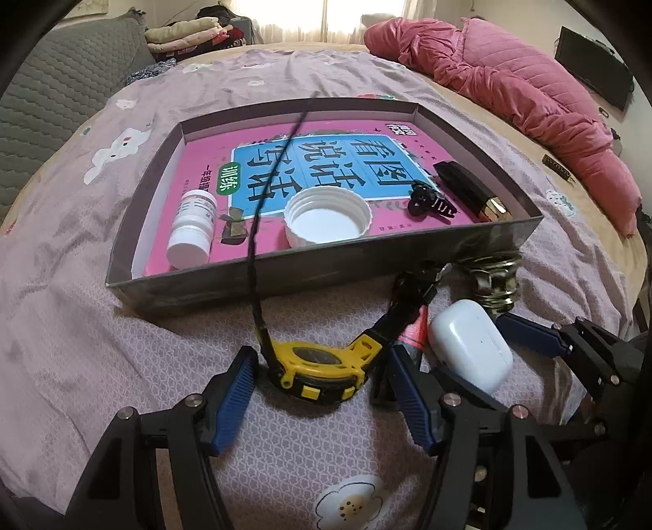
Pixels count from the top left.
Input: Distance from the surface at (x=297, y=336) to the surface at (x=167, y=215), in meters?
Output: 0.135
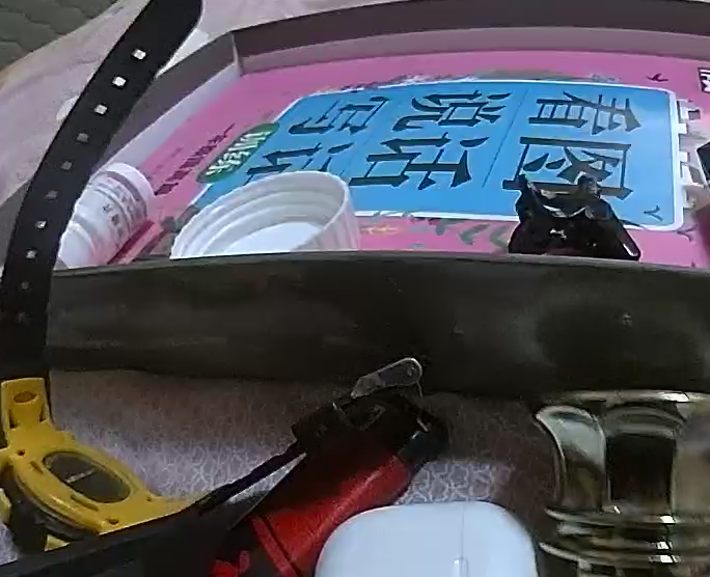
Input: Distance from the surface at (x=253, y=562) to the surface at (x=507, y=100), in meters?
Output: 0.199
